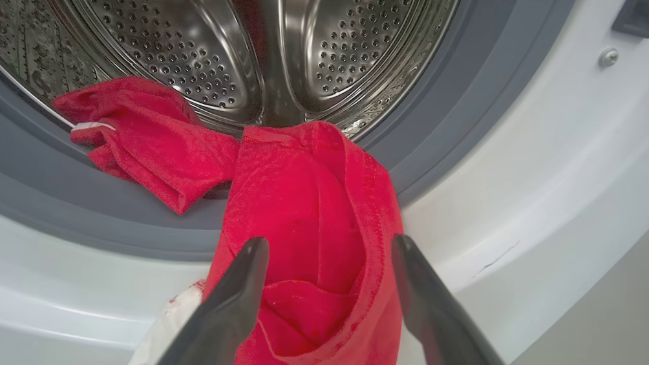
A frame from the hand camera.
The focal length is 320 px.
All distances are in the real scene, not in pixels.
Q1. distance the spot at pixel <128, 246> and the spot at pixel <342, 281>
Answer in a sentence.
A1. The distance is about 5.2 inches.

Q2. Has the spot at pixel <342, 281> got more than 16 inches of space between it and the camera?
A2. No.

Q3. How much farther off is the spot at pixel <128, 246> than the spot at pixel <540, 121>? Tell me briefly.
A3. Close to 1.1 inches.

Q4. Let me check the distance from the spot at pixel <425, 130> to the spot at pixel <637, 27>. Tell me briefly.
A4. About 3.9 inches.

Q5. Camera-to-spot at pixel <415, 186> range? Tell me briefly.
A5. Roughly 7.2 inches.

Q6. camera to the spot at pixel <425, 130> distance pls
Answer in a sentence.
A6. The depth is 6.8 inches.

